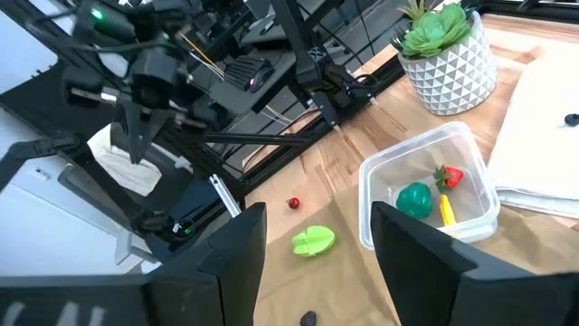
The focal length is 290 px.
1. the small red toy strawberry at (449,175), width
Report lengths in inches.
1.4 in
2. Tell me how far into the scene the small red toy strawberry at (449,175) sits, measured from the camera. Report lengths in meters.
0.412 m
